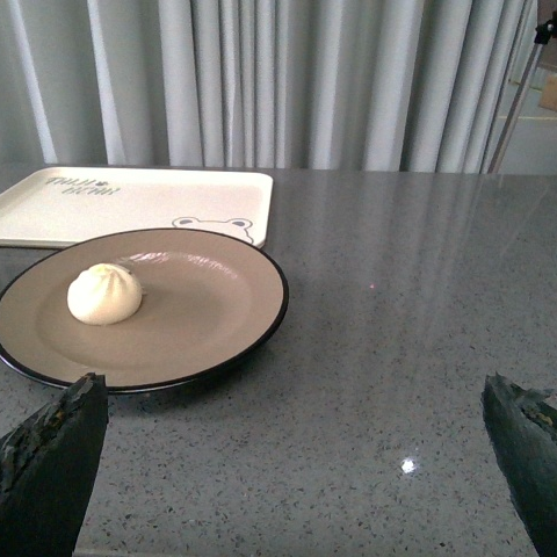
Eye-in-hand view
Operator question: is the plate located at column 215, row 302 to the gripper's left in this view? Yes or no?

Yes

How far forward is the plate located at column 215, row 302, measured from the fingertips along where the gripper points (mm)? Just the number.

255

